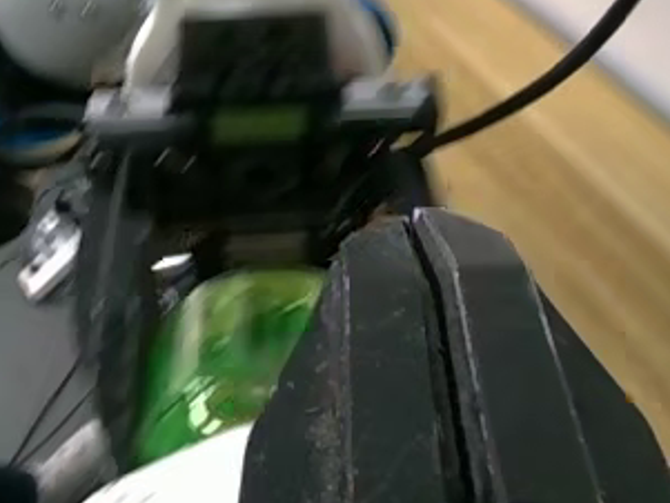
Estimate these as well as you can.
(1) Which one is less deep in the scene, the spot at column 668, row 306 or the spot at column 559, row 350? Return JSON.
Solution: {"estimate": "spot at column 559, row 350"}
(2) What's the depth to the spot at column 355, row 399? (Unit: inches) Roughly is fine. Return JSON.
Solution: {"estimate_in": 3}
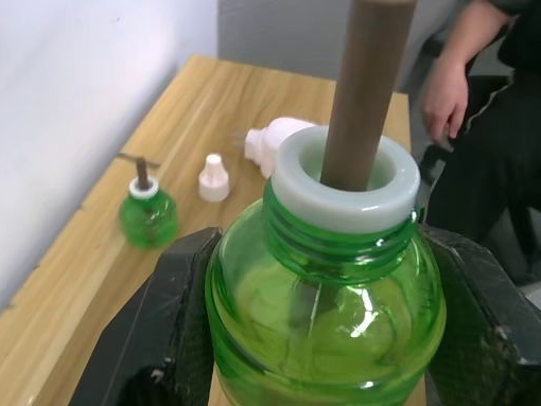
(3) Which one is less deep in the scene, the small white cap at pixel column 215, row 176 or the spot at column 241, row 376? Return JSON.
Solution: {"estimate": "spot at column 241, row 376"}
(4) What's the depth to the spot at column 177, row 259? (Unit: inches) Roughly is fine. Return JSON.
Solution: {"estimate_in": 3}
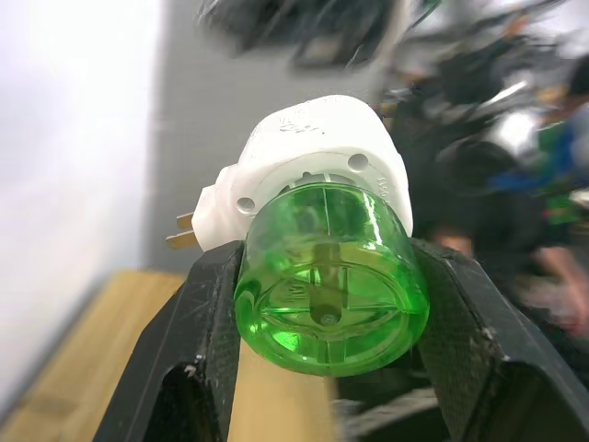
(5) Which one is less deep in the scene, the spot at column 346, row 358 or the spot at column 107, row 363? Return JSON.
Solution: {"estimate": "spot at column 346, row 358"}
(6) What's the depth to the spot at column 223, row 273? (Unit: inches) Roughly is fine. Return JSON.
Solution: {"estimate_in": 3}
